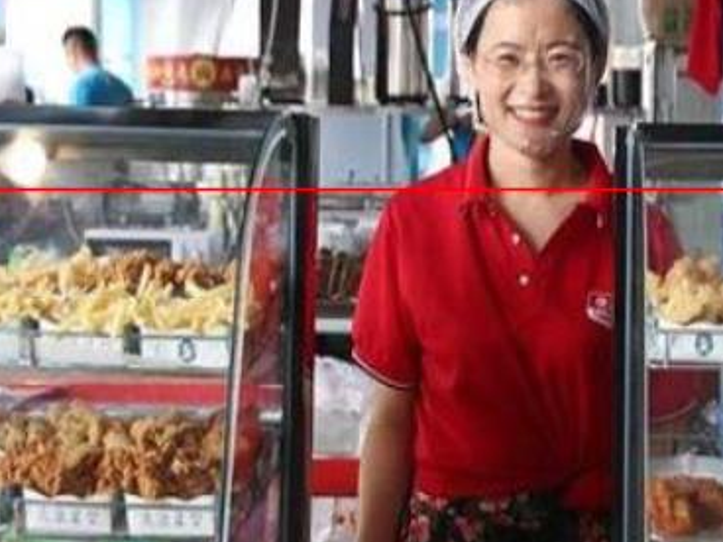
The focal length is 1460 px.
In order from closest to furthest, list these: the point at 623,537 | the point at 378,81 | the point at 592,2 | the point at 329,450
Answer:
1. the point at 623,537
2. the point at 592,2
3. the point at 329,450
4. the point at 378,81

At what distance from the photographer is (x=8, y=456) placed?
1610 mm

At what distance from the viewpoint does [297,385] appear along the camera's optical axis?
180 centimetres

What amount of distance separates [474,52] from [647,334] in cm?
58

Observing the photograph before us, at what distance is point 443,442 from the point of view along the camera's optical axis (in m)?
2.06

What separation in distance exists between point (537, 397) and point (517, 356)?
0.20 ft

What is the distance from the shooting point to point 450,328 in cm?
199

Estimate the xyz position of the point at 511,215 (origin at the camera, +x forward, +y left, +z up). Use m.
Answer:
(1.98, -0.20, 0.08)

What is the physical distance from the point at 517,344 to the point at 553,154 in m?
0.26

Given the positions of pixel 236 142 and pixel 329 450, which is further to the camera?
pixel 329 450

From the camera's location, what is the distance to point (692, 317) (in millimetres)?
1472

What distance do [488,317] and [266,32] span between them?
3518mm

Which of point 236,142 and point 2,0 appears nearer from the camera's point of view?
point 236,142

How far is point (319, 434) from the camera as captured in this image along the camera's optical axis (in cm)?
383

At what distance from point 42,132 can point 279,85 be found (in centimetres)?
352

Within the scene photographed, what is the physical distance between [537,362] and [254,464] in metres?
0.44

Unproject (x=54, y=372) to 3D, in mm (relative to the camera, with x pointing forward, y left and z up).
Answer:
(1738, 351, -115)

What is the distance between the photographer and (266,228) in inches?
66.7

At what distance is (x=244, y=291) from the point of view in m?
1.56

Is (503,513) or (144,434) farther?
(503,513)

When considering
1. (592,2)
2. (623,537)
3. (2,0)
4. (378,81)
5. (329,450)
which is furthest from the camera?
(2,0)

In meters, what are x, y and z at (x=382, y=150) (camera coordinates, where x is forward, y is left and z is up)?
(5.61, -0.08, 0.46)

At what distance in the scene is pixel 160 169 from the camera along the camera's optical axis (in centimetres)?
187
